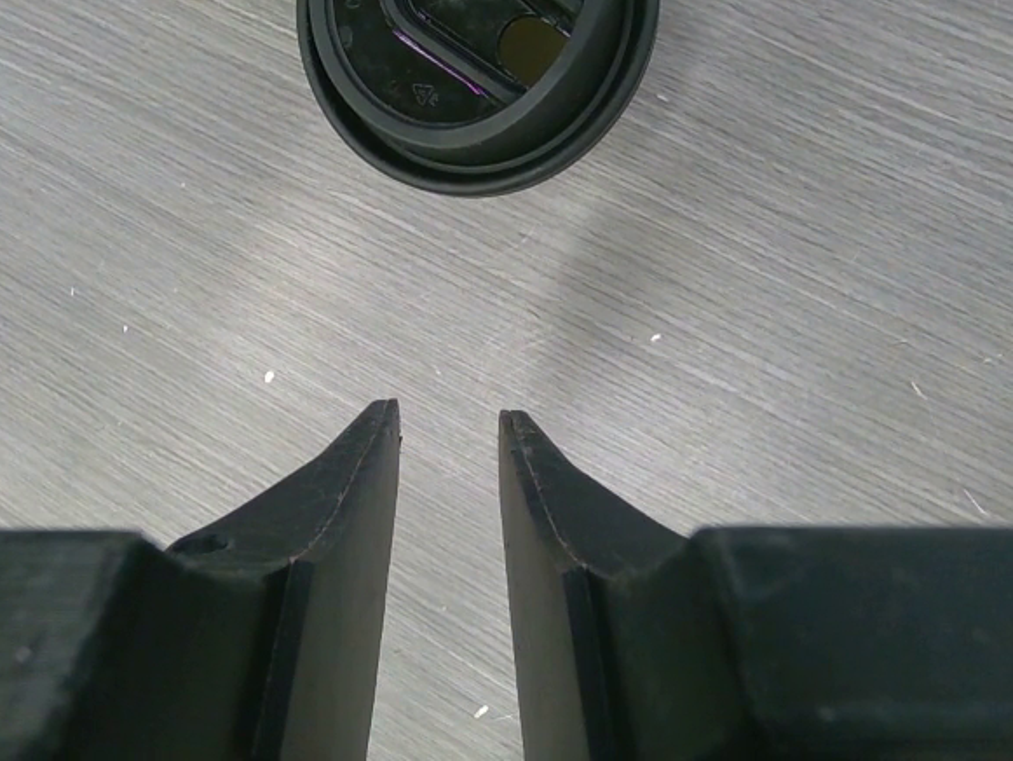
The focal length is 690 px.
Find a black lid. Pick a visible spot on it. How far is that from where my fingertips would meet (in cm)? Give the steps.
Where the fingertips would meet: pixel (444, 424), depth ≈ 14.9 cm
Black lid: pixel (476, 53), depth ≈ 15.5 cm
Forward = object depth − fingertip depth = 15.5 − 14.9 = 0.6 cm
Right of the fingertips ≈ 0.7 cm
Down from the fingertips ≈ -8.3 cm
Total distance = √(forward² + right² + down²) = √(0.6² + 0.7² + (-8.3)²) = 8.4 cm
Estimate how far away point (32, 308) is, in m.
0.347
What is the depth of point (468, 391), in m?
0.294
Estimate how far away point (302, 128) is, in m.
0.293
